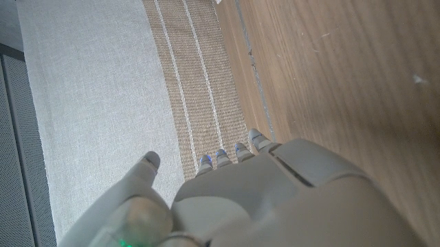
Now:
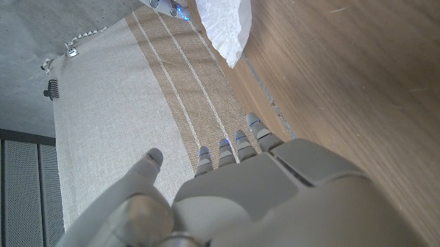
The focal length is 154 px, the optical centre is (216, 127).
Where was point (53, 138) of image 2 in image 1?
[22, 53]
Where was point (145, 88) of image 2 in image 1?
[130, 14]
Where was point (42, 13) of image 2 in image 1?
out of view
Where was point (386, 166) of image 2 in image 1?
[303, 103]
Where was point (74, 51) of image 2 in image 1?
out of view
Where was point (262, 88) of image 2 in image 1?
[245, 36]
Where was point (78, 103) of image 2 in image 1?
[49, 12]
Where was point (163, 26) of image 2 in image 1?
out of view
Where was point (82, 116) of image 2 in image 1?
[55, 29]
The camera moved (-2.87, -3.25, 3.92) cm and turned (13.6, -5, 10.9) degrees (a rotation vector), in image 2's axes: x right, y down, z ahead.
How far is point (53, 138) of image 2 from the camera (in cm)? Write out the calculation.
Same point in image 1: (22, 53)
Lens distortion: small, but non-square pixels can throw off triangulation
Depth by eye ≈ 137.2 cm
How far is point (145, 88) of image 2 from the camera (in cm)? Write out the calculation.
Same point in image 1: (130, 14)
Lens distortion: small, but non-square pixels can throw off triangulation
Depth by eye ≈ 69.2 cm
